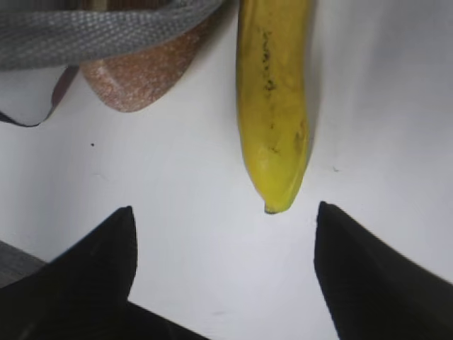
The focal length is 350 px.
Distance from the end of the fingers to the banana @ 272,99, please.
86 millimetres
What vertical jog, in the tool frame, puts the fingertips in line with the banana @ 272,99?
25 millimetres up
